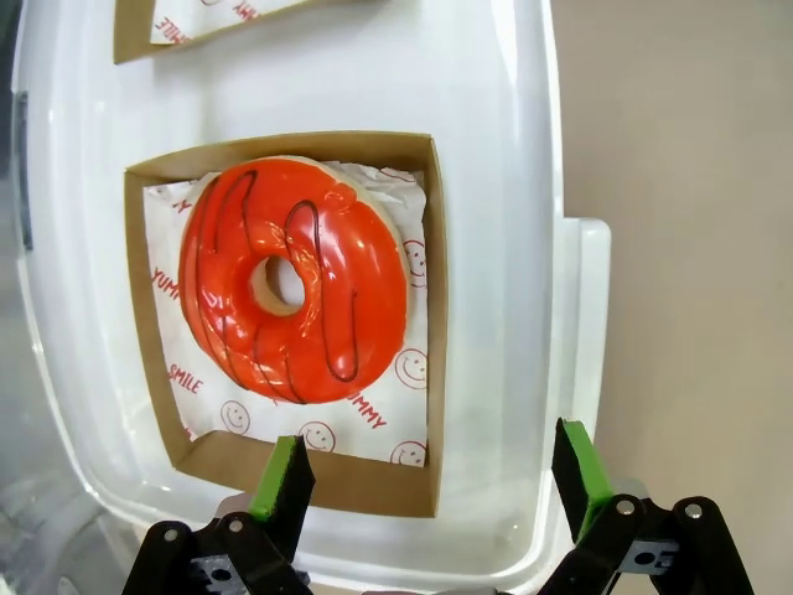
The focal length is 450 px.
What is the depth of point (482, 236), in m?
0.160
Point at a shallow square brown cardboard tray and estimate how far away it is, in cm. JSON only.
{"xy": [356, 484], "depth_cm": 18.5}
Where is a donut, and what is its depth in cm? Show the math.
Position in the image: (320, 350)
Edges: (293, 156), (293, 402)
Size in the image = 402 - 156 = 246 px
Physical size ~ 8.8 cm
Depth = focal length * physical size / size in the image = 450 * 8.8 / 246 = 16.1 cm
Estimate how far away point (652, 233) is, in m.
0.153
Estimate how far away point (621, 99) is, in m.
0.144
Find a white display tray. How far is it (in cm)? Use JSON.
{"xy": [459, 71], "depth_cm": 14.9}
